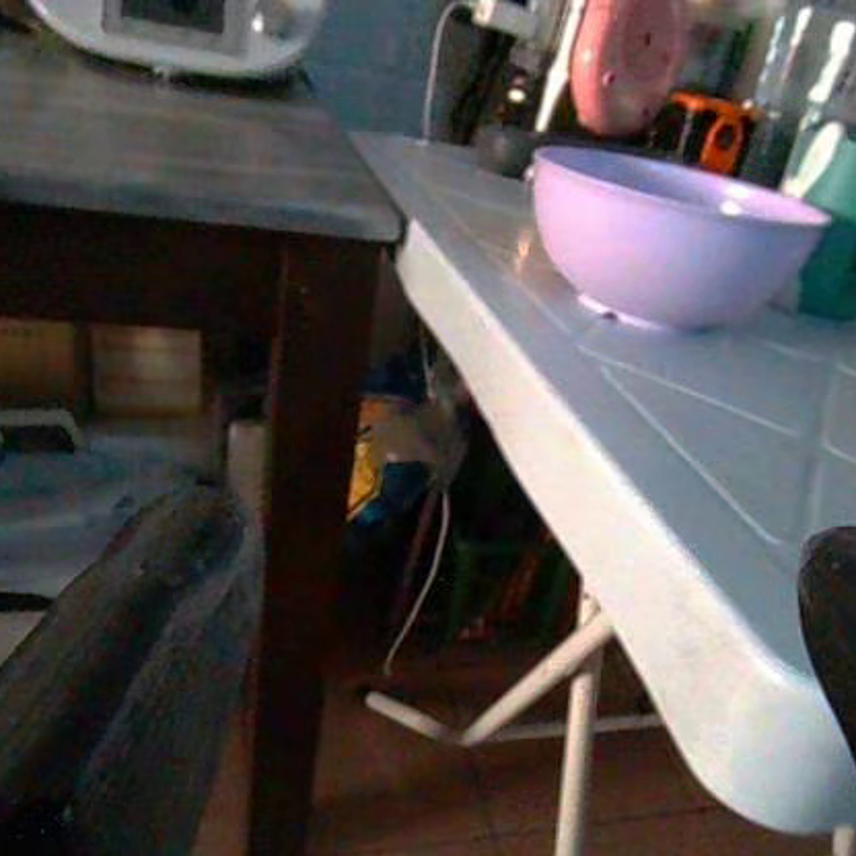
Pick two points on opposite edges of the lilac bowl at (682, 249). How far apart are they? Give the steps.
Real size ~ 12.0 cm
Edges: (537, 220), (795, 272)
Apparent size = sqrt((795 - 537)**2 + (272 - 220)**2) = 263 px
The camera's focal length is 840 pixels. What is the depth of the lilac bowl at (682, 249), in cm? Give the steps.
Depth = focal length * real size / apparent size = 840 * 12.0 / 263 = 38.3 cm
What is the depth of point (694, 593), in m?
0.21
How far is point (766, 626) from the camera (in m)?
0.20
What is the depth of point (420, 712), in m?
1.03
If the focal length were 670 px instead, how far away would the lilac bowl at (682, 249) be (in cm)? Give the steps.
Depth = focal length * real size / apparent size = 670 * 12.0 / 263 = 30.6 cm
